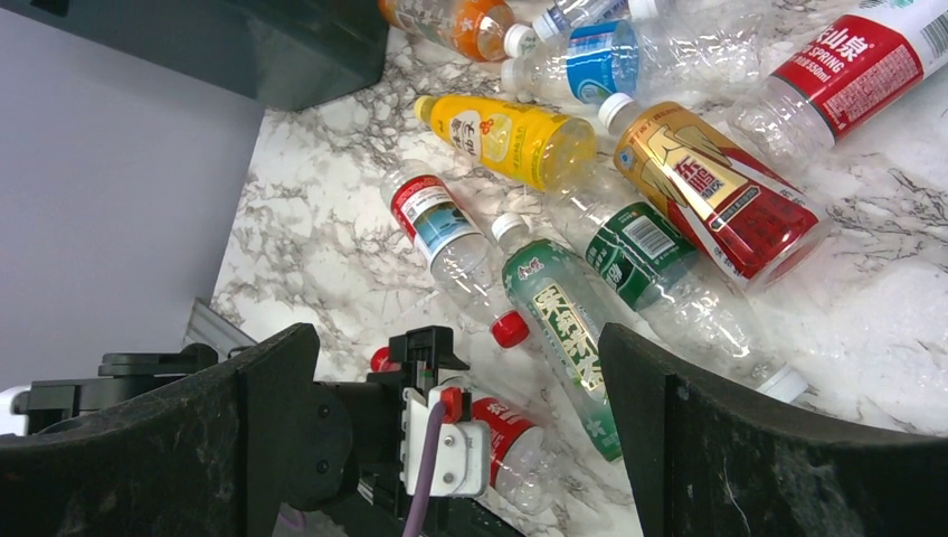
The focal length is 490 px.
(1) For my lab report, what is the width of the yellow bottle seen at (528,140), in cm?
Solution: 5.9
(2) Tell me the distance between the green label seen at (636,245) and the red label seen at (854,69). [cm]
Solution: 16.0
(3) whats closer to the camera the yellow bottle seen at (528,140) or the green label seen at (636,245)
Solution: green label
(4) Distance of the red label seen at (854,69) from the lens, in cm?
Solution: 28.2
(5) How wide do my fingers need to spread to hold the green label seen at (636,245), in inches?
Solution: 2.4
